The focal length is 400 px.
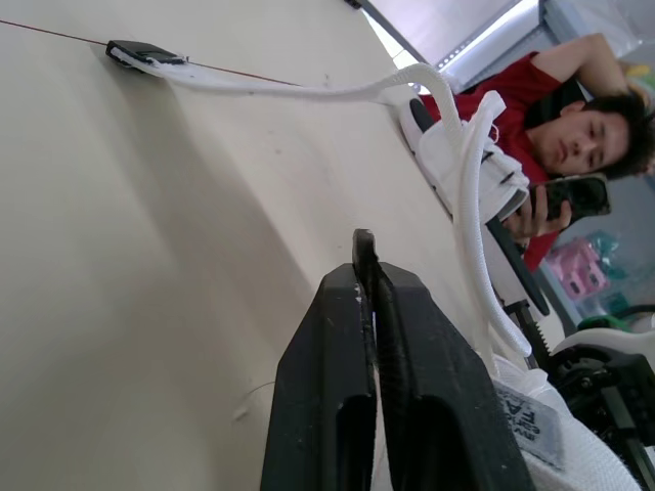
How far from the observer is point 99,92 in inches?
4.60

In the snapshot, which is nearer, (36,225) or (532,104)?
(36,225)

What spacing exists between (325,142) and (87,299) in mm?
167

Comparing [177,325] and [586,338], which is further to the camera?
[586,338]

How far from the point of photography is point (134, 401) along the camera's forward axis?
0.081 m

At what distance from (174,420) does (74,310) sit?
0.031m

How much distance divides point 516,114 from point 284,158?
3.220 ft

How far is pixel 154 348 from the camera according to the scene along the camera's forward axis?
0.293 feet

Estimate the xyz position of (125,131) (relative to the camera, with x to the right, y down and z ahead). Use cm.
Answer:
(-5.9, -3.3, 11.7)

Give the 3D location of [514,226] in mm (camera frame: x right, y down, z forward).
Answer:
(370, -37, 797)

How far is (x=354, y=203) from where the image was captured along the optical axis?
218 millimetres

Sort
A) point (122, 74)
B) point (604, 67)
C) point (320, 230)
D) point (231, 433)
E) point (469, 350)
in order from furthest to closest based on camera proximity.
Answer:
1. point (604, 67)
2. point (320, 230)
3. point (122, 74)
4. point (231, 433)
5. point (469, 350)

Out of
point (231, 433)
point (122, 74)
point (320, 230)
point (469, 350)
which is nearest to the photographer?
point (469, 350)

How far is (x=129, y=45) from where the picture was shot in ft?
0.412

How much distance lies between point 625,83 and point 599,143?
0.652 ft

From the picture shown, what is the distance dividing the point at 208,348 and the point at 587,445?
3.53 inches

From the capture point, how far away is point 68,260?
85 mm

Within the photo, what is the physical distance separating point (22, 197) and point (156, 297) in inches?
1.37

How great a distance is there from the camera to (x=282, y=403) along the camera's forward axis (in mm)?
61

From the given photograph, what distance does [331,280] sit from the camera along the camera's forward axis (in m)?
0.085

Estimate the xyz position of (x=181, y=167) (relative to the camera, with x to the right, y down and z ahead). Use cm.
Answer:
(-4.7, -2.5, 12.8)

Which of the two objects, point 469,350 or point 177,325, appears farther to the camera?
point 177,325

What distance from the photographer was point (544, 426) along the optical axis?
0.292 feet
